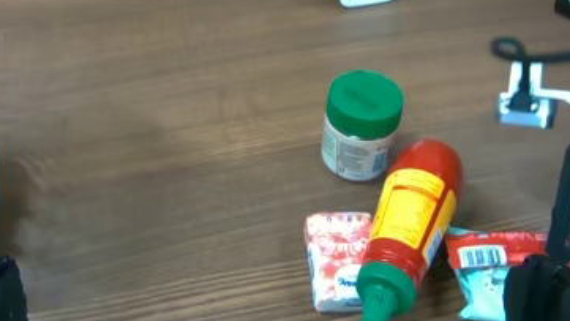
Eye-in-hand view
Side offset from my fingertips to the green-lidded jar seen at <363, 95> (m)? With respect to the gripper tips, the lateral displacement of the green-lidded jar seen at <363, 95> is 0.078 m right.
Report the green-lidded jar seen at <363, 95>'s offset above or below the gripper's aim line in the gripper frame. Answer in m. For the arm to point straight at the green-lidded jar seen at <363, 95>, its up/down shift in the gripper's own frame is 0.122 m down.
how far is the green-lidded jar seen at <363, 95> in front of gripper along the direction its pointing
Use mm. The along-axis distance from the fingertips to the green-lidded jar seen at <363, 95> works out to 334 mm.
